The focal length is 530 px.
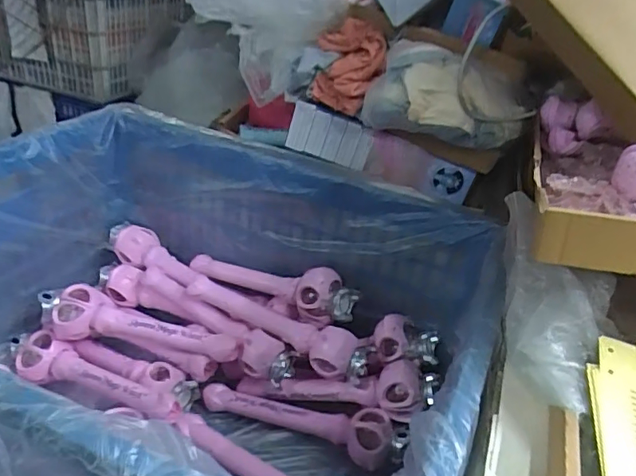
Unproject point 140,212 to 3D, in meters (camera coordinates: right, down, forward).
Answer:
(-0.370, -0.052, 1.104)

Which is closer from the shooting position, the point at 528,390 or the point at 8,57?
the point at 528,390

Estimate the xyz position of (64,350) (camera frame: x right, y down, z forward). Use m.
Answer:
(-0.448, 0.200, 0.937)

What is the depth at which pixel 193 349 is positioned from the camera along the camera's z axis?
0.918m

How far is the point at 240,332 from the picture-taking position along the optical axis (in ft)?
3.180

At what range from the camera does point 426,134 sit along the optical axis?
825mm

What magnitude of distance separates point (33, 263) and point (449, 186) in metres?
0.744

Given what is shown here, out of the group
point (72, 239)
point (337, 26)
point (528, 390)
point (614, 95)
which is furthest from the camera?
point (72, 239)

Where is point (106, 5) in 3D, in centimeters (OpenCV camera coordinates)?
(-62.2, -68.3, 155.6)

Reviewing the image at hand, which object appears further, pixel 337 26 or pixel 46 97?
pixel 46 97

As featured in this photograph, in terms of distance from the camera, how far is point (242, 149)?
3.043ft

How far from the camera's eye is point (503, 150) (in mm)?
841

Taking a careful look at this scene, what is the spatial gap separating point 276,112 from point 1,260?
528 mm

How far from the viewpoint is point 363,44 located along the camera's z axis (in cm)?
83.3

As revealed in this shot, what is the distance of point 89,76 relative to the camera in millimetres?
1708

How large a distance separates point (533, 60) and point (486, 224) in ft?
0.865

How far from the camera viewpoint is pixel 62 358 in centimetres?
92.0

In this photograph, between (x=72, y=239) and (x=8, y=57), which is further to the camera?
(x=8, y=57)

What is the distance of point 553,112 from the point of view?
733 millimetres

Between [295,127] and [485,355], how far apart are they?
22.69 inches

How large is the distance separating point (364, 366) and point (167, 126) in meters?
0.545

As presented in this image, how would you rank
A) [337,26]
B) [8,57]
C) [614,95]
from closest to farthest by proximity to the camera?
[614,95], [337,26], [8,57]

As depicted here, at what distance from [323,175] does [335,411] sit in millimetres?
409
